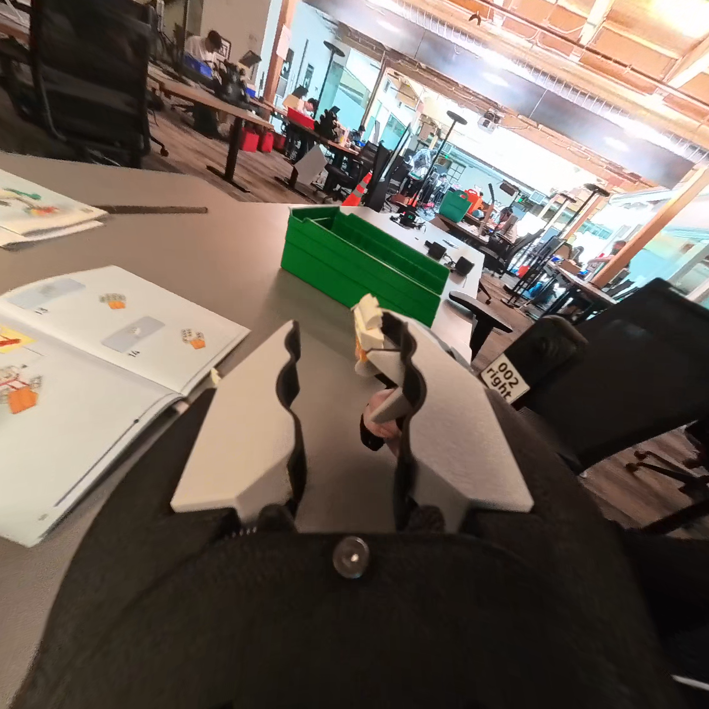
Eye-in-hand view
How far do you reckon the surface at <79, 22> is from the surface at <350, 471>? around 2.18 meters
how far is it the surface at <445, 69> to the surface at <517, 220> around 2.77 meters
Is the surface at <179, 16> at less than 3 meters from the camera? no
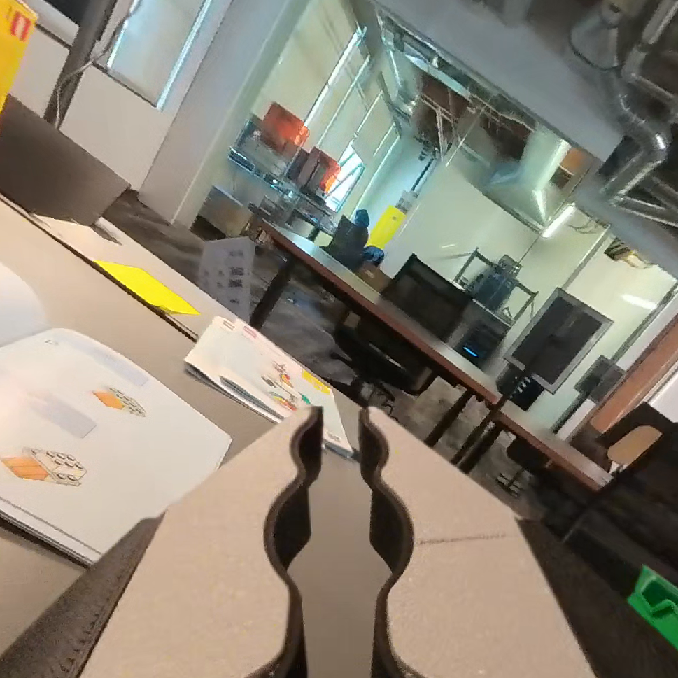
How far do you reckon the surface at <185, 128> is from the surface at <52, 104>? around 4.94 meters
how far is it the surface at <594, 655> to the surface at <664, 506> around 2.06 meters
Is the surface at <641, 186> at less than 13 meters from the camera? yes
